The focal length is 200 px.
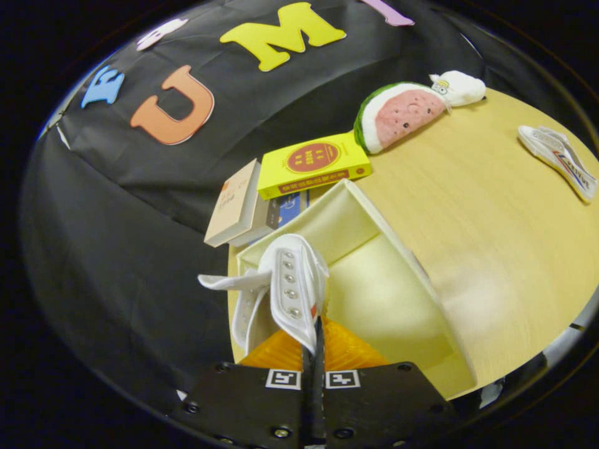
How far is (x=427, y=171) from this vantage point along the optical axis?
1.088ft

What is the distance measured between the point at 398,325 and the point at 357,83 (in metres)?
0.77

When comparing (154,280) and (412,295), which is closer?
(412,295)

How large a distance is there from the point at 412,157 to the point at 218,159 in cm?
62.6

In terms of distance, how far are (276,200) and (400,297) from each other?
0.36 metres

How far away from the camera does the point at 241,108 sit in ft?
1.77

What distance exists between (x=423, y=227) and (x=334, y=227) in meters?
0.16

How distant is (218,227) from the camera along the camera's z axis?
0.49 meters

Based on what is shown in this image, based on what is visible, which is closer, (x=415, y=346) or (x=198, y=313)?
(x=415, y=346)

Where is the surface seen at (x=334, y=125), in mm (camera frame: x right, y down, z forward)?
(112, -400, 620)

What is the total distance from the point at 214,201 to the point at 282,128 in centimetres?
42.3

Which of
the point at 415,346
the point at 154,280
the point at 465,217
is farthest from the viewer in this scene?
the point at 154,280

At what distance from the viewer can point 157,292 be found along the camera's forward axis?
552 millimetres

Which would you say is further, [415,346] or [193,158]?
[193,158]

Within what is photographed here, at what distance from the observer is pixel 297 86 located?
503 millimetres

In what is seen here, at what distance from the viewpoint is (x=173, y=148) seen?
0.58 m

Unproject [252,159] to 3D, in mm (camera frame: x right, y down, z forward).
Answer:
(-175, -267, 683)

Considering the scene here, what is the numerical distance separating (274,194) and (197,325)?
2.111ft

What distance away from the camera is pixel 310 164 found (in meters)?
0.44

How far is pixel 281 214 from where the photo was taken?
462 millimetres

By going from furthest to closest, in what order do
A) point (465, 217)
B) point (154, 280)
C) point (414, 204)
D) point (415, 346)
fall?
point (154, 280) → point (414, 204) → point (465, 217) → point (415, 346)

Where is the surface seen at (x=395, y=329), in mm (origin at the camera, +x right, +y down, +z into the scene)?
(126, 164, 212)

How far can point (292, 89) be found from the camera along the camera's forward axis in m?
0.51
